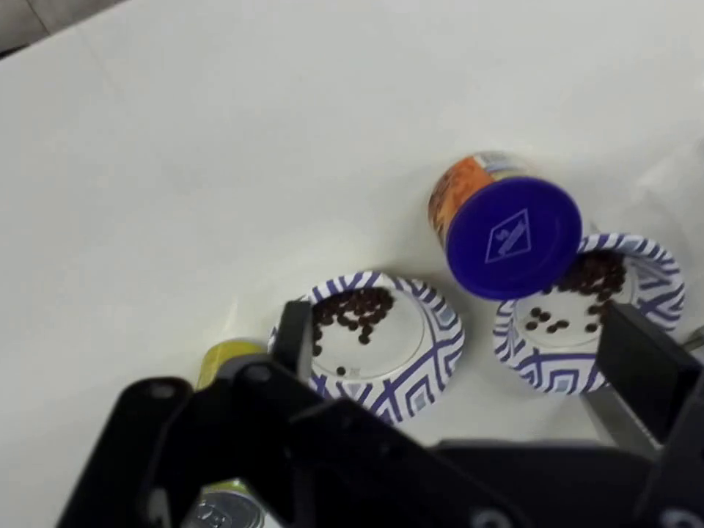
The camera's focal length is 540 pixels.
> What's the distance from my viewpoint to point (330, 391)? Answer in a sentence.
From the lens, point (330, 391) is about 45.1 cm away.
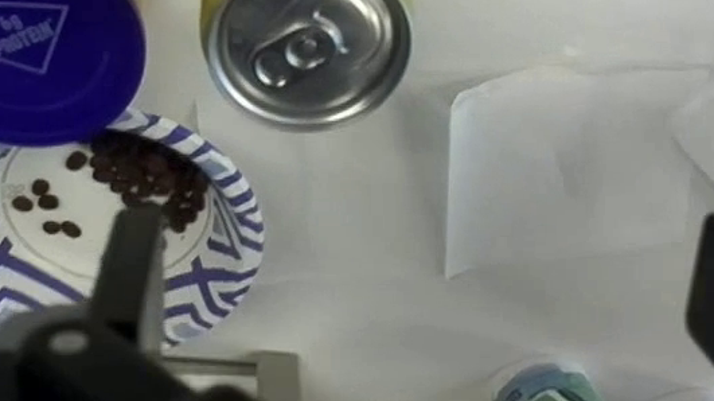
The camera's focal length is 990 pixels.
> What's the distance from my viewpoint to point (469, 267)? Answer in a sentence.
From the lens, point (469, 267) is about 51.6 cm away.
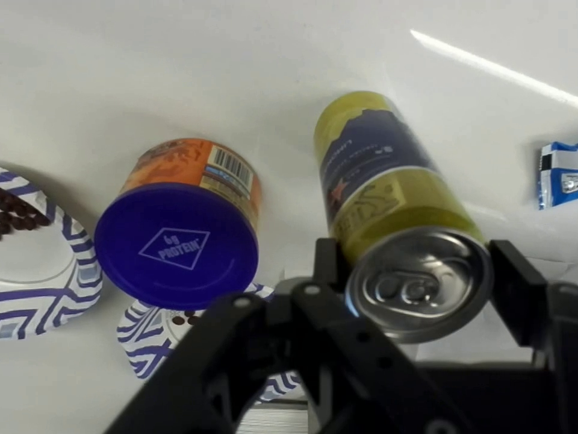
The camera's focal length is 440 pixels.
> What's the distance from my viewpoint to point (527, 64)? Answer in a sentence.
From the lens, point (527, 64) is about 24.7 cm away.
